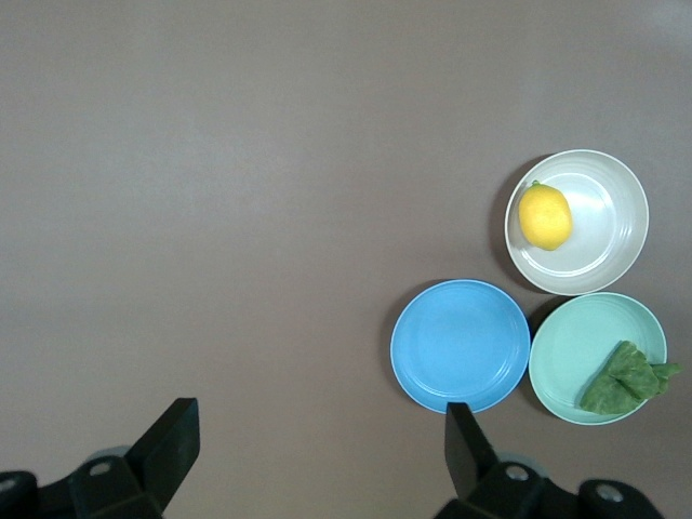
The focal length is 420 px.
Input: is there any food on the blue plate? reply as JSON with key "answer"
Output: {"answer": "no"}
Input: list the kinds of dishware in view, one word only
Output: plates
Input: Between the beige plate located at column 607, row 260 and the lettuce located at column 626, row 377, what's the distance (cm)?
Output: 17.5
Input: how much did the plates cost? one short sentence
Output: Can't tell the price from a photo.
